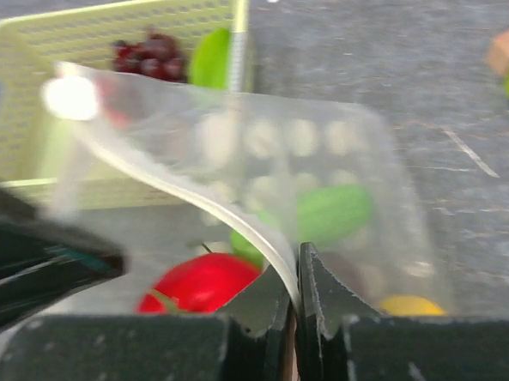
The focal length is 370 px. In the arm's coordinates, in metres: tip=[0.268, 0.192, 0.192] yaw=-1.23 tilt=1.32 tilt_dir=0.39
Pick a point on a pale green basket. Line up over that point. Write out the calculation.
Pale green basket: at (4, 135)
Going straight down, the gripper lands at: (339, 315)
Error right in the image ~ -0.347 m
Error up in the image ~ 0.187 m
Image right, in the arm's axes = (cos(yaw), sin(yaw)) = (cos(-1.23), sin(-1.23)) = (0.334, -0.942)
Image up, in the arm's axes = (-sin(yaw), cos(yaw)) = (0.942, 0.334)
Move = error right * image right + error up * image up = -0.347 * (0.334, -0.942) + 0.187 * (0.942, 0.334) = (0.060, 0.389) m
Target = tip + move = (0.268, 0.192) + (0.060, 0.389) = (0.328, 0.581) m
Length of the move = sqrt(0.060**2 + 0.389**2) = 0.394 m
Lined up before moving (within 0.02 m)? 0.394 >= 0.02, so no
